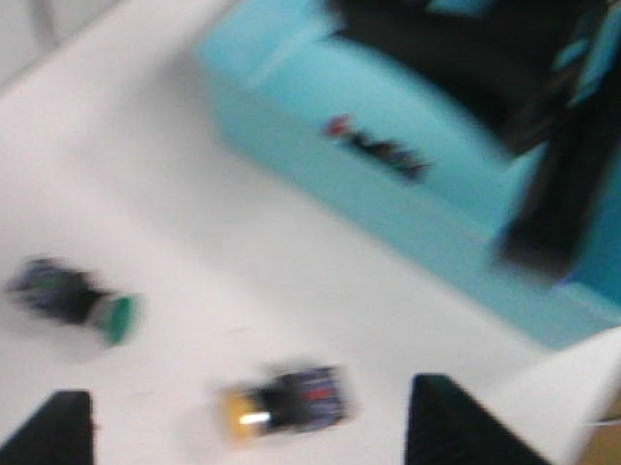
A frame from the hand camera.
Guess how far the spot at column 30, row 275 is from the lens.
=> 48.8 cm.
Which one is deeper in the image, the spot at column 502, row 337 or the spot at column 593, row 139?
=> The spot at column 502, row 337.
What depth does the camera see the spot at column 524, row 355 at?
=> 52.1 cm.
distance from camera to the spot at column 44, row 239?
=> 51.6 cm.
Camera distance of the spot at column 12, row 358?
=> 48.0 cm.
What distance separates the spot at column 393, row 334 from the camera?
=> 51.5 cm.
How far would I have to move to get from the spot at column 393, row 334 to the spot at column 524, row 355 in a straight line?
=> 9.2 cm.
